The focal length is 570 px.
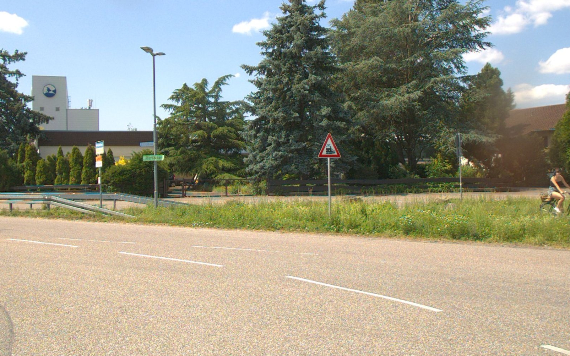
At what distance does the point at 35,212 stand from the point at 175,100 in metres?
38.3

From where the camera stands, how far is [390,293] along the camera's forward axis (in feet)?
25.0

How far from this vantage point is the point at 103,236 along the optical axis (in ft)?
51.4

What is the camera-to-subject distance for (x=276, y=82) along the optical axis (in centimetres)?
3540

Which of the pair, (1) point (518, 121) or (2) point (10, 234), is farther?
(1) point (518, 121)

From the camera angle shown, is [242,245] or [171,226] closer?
[242,245]

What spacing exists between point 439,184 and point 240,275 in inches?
1186

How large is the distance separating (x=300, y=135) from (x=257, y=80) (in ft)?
17.5

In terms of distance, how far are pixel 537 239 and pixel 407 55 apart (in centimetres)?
3275

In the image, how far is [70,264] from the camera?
1025 centimetres

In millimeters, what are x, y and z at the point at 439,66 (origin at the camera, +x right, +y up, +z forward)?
(10938, 7521, 40852)

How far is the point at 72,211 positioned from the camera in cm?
2207

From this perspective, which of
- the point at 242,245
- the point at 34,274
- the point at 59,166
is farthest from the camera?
the point at 59,166

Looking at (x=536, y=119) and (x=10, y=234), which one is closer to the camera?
(x=10, y=234)

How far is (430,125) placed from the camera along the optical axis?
40.4 m

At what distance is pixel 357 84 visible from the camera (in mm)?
44657

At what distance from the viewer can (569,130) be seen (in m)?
42.2

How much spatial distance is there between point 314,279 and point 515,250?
20.2 feet

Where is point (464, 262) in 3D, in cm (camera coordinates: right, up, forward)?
(334, -149, 1081)

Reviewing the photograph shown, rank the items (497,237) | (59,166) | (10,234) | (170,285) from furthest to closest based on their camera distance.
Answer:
1. (59,166)
2. (10,234)
3. (497,237)
4. (170,285)

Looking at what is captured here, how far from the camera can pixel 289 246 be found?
1321cm

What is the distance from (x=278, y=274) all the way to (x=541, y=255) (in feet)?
19.6

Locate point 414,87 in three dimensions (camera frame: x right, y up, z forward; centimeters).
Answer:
(922, 615, 4083)
